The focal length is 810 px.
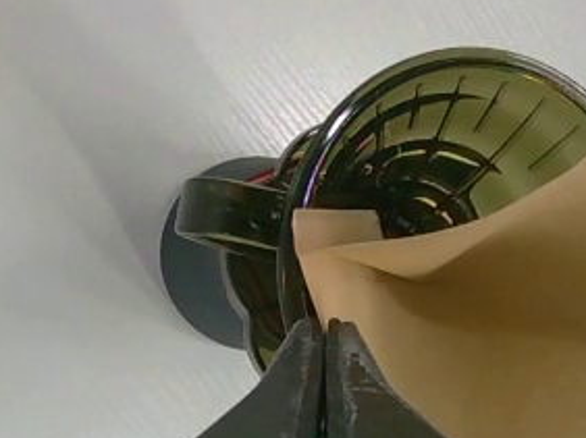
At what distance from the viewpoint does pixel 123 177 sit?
372 millimetres

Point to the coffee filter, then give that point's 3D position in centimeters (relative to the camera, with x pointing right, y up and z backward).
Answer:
(576, 318), at (6.8, -2.4, -18.9)

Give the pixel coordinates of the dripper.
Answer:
[462,140]

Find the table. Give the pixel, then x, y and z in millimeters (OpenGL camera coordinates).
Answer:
(80, 108), at (-95, 49, -368)

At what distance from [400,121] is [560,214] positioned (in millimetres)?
47

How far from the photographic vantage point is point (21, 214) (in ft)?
1.174

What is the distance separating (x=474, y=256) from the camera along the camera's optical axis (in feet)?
0.635

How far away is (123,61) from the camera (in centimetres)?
37.5

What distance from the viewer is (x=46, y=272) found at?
1.180 feet

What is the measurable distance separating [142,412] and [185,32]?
0.176 m

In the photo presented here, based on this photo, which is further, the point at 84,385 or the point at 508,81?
the point at 84,385

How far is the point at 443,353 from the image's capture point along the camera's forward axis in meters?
0.193

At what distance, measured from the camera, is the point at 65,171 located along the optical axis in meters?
0.364

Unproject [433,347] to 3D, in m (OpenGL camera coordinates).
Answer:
(0.034, -0.031, -0.193)

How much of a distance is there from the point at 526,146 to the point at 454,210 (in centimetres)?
3.1

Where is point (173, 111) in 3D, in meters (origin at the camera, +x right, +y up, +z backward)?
(-0.055, 0.050, -0.380)

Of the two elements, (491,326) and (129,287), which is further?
(129,287)

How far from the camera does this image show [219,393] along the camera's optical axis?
1.246 ft

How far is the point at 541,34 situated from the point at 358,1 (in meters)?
0.109

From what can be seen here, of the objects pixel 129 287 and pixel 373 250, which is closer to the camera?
pixel 373 250
